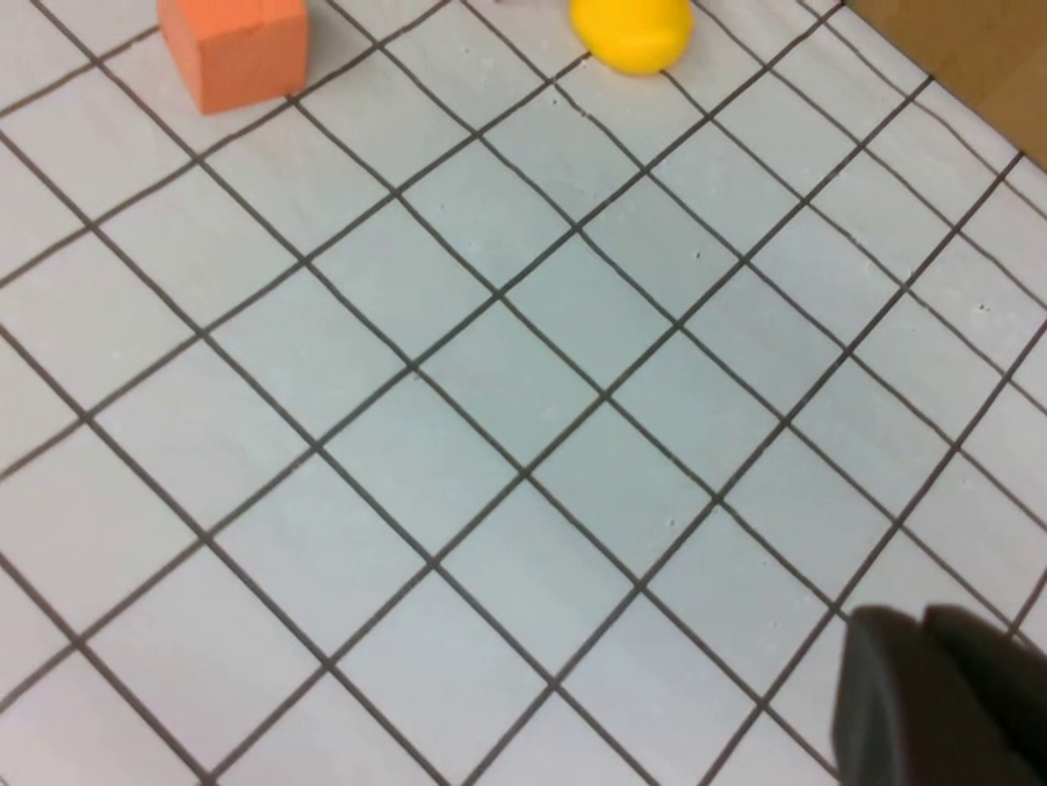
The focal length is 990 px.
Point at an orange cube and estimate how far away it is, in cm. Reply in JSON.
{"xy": [234, 43], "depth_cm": 30.5}
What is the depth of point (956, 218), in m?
0.387
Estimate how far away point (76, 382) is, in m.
0.282
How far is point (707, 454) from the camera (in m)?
0.321
